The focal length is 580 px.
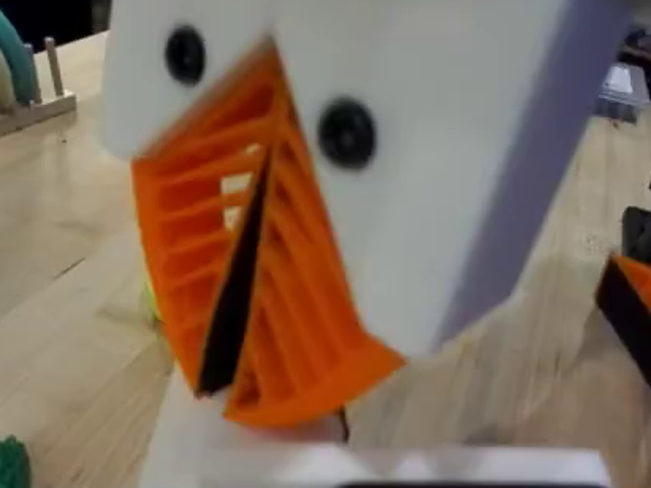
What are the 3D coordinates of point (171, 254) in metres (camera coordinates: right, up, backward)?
(-0.038, -0.003, -0.144)

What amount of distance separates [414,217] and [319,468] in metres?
0.045

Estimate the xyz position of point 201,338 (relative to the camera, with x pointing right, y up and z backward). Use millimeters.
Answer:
(-31, -24, -147)

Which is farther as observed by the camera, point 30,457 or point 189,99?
point 30,457

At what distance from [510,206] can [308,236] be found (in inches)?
1.71

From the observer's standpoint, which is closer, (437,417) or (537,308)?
(437,417)

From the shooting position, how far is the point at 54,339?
361 mm

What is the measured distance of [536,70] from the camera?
75mm

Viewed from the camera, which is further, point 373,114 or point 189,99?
point 189,99

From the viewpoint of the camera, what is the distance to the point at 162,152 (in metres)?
0.135

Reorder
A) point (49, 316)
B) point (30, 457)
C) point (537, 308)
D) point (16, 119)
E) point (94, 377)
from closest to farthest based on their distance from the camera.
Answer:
point (30, 457) < point (94, 377) < point (49, 316) < point (537, 308) < point (16, 119)

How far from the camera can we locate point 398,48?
0.085 meters

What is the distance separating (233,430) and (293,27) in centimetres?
9.4

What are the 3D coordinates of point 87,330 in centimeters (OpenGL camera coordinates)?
(-15.0, -5.5, -37.0)

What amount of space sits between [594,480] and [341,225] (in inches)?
2.32

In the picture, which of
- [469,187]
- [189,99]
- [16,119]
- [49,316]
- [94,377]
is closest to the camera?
[469,187]

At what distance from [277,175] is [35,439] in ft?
0.863

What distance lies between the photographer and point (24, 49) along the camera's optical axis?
0.538 metres

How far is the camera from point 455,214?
0.085 m

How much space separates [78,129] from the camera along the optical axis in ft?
1.904

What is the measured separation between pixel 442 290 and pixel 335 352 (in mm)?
35

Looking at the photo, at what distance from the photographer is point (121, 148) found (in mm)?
138

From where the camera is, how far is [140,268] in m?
0.422
